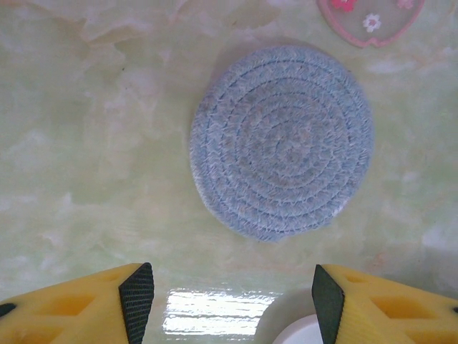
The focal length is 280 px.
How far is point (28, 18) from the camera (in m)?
0.135
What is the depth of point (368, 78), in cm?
16.3
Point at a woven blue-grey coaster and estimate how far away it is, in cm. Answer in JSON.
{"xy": [282, 145], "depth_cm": 15.5}
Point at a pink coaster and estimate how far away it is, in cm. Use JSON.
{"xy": [365, 23], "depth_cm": 15.6}
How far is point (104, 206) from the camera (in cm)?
15.3
